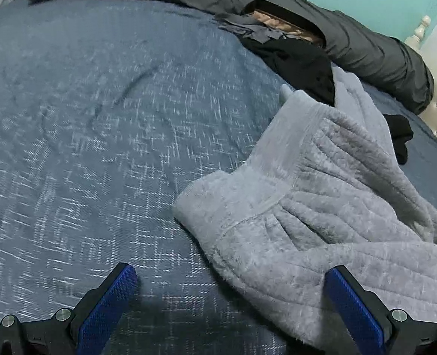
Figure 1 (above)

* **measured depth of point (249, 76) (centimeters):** 36.4
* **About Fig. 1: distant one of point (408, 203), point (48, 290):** point (408, 203)
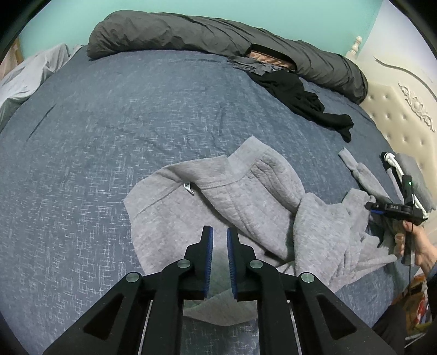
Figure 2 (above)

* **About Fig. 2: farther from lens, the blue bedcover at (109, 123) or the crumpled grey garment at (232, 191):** blue bedcover
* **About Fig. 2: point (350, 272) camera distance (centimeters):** 15.7
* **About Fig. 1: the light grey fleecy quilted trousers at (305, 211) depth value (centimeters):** 14.0
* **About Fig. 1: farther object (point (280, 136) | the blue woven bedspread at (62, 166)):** point (280, 136)
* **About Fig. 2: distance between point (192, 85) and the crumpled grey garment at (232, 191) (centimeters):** 38.3
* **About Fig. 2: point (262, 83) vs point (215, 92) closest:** point (215, 92)
